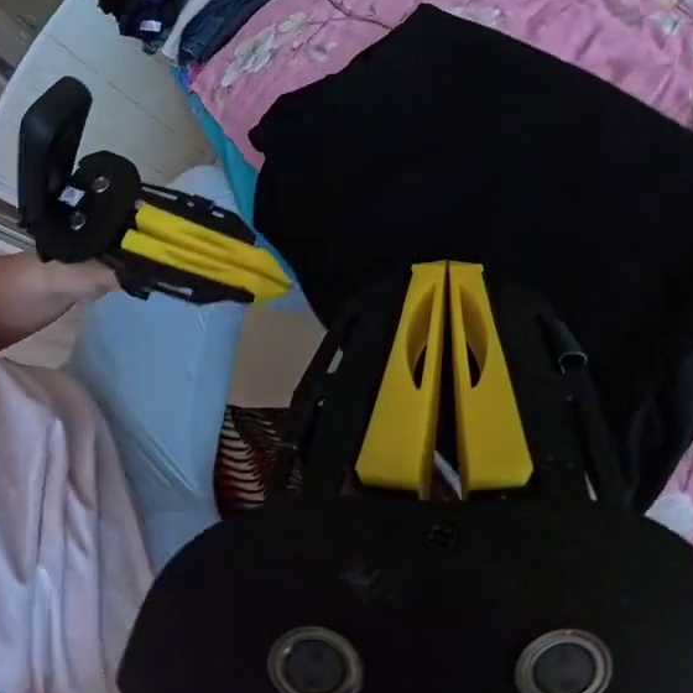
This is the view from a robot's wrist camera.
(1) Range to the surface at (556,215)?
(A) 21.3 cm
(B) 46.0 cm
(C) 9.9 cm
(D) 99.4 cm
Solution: A
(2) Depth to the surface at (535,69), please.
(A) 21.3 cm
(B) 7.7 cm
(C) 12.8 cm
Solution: A
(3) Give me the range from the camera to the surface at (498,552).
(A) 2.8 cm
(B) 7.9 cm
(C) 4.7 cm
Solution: C
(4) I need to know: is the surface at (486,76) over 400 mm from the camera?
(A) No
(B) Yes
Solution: A
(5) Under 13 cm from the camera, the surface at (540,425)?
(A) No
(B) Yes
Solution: B
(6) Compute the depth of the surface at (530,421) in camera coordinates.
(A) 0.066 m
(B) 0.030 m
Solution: A
